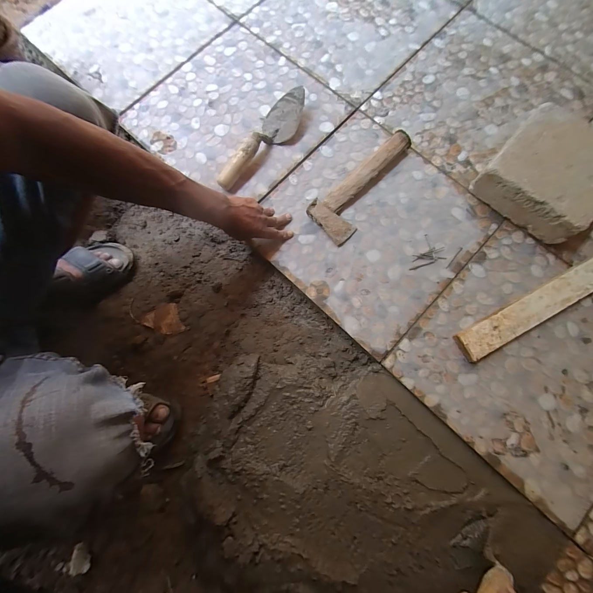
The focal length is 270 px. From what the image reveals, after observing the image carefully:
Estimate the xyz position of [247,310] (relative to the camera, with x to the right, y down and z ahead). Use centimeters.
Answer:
(-10.1, 3.0, 56.5)

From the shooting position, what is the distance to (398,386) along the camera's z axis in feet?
1.64

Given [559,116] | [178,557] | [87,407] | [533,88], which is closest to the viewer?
[87,407]

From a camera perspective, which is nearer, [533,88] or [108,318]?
[108,318]

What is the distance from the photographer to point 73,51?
2.241 ft

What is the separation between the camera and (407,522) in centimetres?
45.0

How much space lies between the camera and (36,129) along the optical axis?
0.779 ft

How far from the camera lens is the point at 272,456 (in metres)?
0.48

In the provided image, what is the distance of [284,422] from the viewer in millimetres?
495

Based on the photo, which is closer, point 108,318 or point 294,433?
point 294,433

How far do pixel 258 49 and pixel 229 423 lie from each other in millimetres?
856

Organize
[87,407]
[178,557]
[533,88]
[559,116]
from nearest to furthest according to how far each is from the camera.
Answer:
1. [87,407]
2. [178,557]
3. [559,116]
4. [533,88]

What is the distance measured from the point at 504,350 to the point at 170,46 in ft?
3.33

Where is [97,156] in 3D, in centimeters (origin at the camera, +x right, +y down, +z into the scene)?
(-20.8, -14.7, 28.3)

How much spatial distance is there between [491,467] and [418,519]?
0.509ft

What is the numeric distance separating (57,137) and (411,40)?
2.630 ft

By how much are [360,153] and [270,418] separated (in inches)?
22.87

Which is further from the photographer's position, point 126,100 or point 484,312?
point 126,100

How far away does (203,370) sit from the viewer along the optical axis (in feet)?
1.80

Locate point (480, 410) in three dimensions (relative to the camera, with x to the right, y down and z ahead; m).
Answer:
(0.331, 0.205, 0.487)

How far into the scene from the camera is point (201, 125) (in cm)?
62.4

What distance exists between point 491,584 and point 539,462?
22.7 cm

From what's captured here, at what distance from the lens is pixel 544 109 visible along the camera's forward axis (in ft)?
1.74
